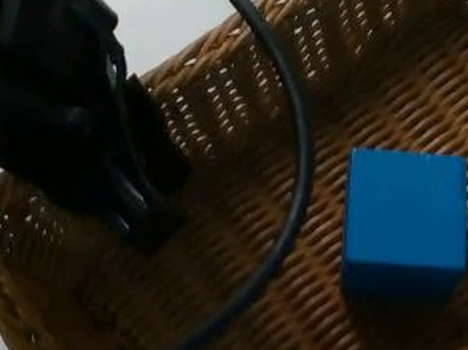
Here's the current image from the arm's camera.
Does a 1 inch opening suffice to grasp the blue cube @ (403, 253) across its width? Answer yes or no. No.
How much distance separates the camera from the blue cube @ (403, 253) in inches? 15.5 inches.
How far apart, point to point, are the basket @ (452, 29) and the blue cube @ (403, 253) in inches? 6.0 inches.
